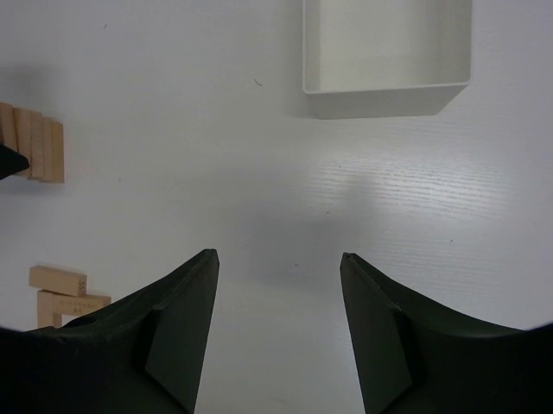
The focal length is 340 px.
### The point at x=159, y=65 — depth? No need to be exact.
39 cm.

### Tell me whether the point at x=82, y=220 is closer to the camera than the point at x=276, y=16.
No.

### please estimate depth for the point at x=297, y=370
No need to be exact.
38 cm.

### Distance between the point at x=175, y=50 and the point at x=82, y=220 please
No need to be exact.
24 cm.

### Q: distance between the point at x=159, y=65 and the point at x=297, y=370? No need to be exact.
38 cm.

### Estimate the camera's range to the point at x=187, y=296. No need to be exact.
10 cm.

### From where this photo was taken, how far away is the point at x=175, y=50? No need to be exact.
38 cm.

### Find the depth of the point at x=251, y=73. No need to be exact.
37 cm.

